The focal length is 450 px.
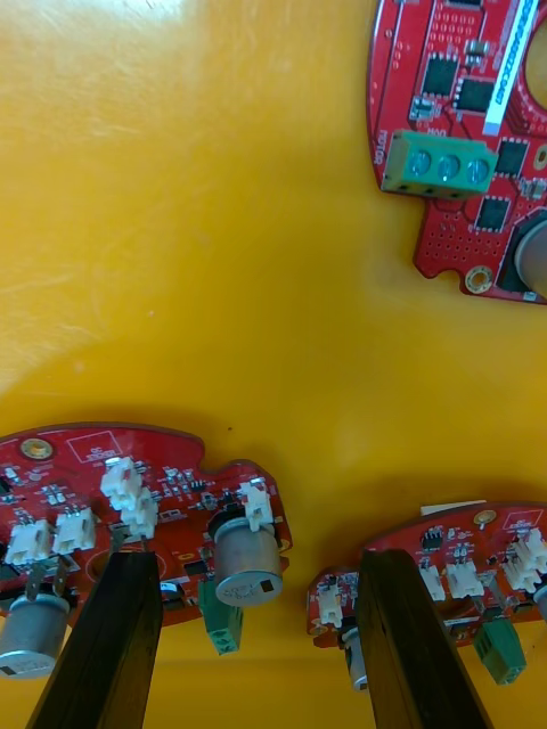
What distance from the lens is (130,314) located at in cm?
9.9

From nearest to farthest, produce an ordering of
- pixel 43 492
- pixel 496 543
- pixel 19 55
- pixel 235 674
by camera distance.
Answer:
1. pixel 19 55
2. pixel 43 492
3. pixel 496 543
4. pixel 235 674

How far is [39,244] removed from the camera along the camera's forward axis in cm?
9.1

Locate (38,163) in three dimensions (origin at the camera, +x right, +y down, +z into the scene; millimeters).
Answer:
(-43, -36, 85)

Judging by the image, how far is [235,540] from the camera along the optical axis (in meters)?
0.107

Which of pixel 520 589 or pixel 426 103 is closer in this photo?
pixel 426 103

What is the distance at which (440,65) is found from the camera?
0.080 m

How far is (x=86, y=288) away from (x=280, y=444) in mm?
61

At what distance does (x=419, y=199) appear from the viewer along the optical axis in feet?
0.308

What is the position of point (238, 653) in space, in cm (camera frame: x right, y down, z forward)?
(-0.8, 10.6, 15.6)

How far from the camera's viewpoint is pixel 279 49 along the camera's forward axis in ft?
0.265

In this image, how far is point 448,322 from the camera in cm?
10.8

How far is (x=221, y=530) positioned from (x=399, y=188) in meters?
0.088

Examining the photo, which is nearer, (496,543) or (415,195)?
(415,195)

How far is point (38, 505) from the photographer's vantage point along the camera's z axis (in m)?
0.102

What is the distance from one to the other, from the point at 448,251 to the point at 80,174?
76mm

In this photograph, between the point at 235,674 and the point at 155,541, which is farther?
the point at 235,674

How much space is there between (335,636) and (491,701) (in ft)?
0.216

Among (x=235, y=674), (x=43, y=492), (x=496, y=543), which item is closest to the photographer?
(x=43, y=492)

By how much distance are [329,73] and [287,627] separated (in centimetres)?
16.2

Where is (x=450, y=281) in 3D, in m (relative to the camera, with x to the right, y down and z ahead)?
(0.043, -0.016, 0.103)

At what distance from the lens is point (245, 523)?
0.110 m
